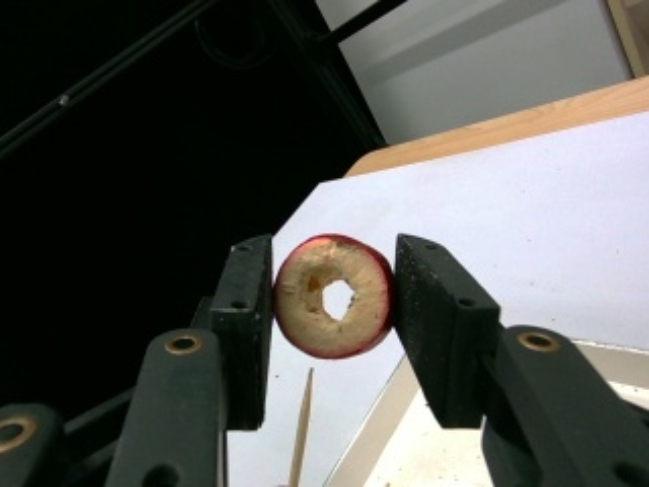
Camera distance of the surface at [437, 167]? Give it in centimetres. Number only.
47.3
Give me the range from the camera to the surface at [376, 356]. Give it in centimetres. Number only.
31.0
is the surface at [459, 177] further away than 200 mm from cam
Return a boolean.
true
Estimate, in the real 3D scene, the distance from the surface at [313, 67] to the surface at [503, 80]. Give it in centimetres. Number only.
69.8
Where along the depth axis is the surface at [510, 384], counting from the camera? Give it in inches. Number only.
2.6
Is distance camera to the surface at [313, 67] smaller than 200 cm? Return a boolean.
true
